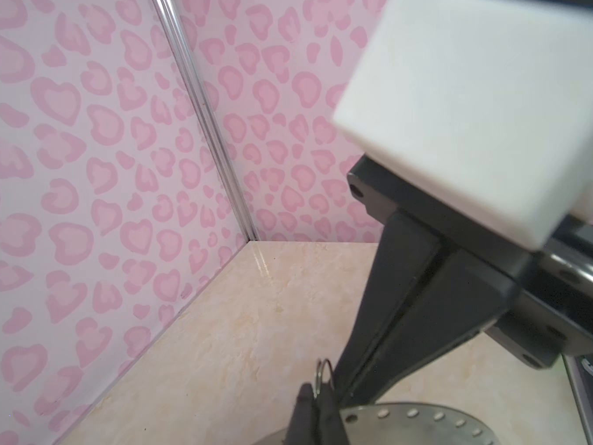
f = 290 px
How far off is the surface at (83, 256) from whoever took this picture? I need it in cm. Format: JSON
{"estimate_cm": 57}

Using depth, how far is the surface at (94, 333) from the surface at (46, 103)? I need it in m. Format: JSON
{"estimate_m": 0.39}

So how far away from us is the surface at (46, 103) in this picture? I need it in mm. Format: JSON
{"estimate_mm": 534}

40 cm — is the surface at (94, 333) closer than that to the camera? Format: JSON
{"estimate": false}

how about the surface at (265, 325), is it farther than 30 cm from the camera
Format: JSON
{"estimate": true}

